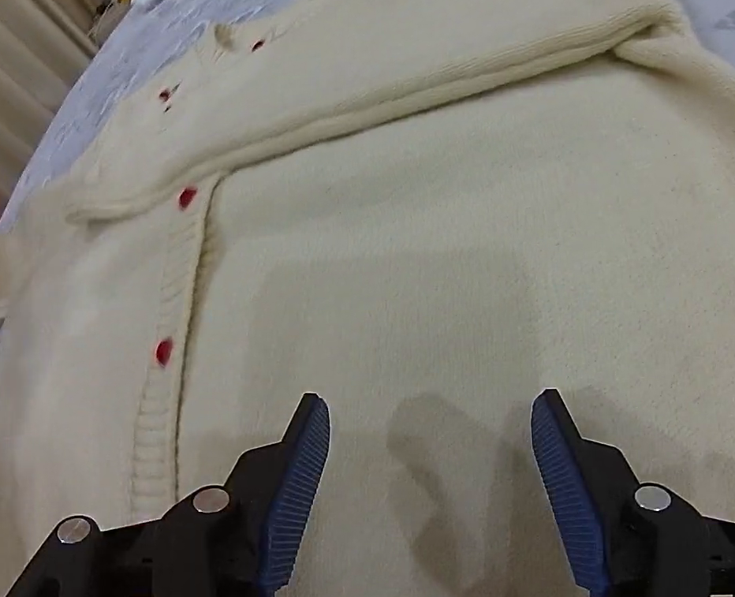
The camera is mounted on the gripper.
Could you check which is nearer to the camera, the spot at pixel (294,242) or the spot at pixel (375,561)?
The spot at pixel (375,561)
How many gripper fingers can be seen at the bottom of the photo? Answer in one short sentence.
Two gripper fingers can be seen.
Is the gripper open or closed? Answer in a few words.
It is open.
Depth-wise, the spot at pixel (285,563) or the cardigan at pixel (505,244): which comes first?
The spot at pixel (285,563)
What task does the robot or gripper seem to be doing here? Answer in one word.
Folding
